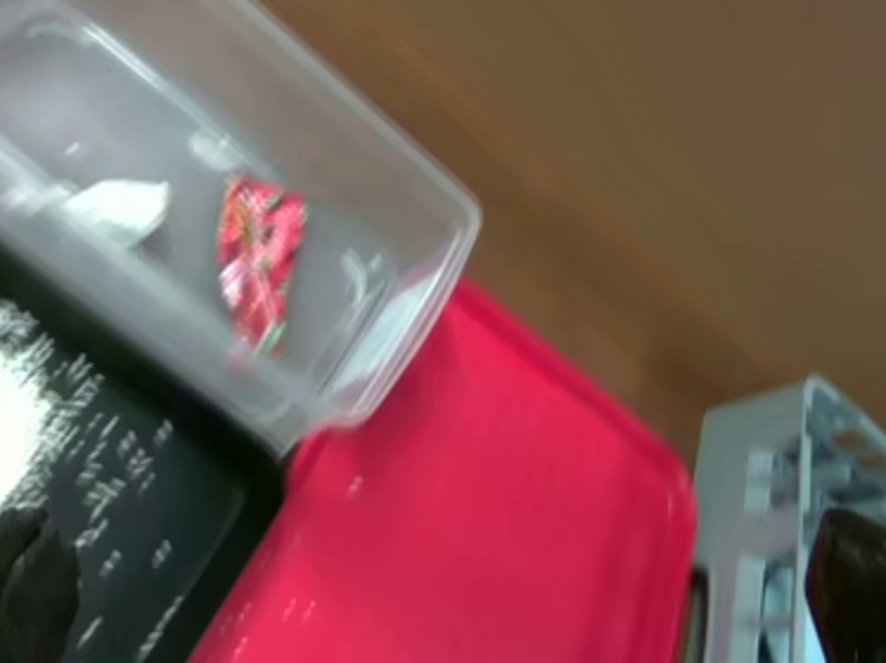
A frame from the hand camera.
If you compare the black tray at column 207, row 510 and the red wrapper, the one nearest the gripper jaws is the black tray.
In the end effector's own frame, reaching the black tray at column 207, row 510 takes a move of 12.5 cm left, 22.0 cm down and 24.1 cm forward.
